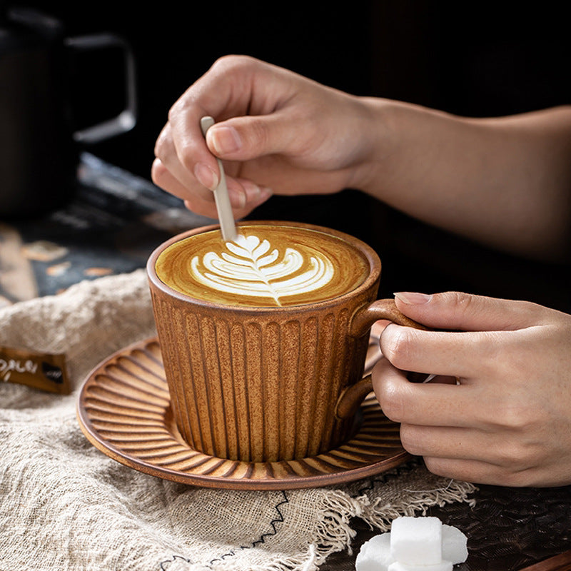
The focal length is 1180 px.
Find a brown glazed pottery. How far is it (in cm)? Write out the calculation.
Location: (267, 367)
Opposite edges: (166, 380), (417, 324)
Apparent size = √((417 - 166)² + (380 - 324)²) = 257 px
Actual size ≈ 10.0 cm
Depth = focal length · actual size / apparent size = 1180 · 10.0 / 257 = 45.9 cm
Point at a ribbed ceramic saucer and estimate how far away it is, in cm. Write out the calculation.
Location: (165, 455)
Opposite edges: (77, 404), (408, 458)
Apparent size = √((408 - 77)² + (458 - 404)²) = 335 px
Actual size ≈ 13.5 cm
Depth = focal length · actual size / apparent size = 1180 · 13.5 / 335 = 47.6 cm
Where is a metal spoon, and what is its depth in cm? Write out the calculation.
Location: (222, 194)
Opposite edges: (206, 115), (230, 241)
Apparent size = √((230 - 206)² + (241 - 115)²) = 128 px
Actual size ≈ 5.6 cm
Depth = focal length · actual size / apparent size = 1180 · 5.6 / 128 = 51.6 cm
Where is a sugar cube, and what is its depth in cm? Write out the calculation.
Location: (416, 540)
Opposite edges: (390, 534), (441, 546)
Apparent size = √((441 - 390)² + (546 - 534)²) = 52 px
Actual size ≈ 1.8 cm
Depth = focal length · actual size / apparent size = 1180 · 1.8 / 52 = 40.8 cm
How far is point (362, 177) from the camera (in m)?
0.642
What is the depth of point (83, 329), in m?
0.576
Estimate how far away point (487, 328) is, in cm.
44.7
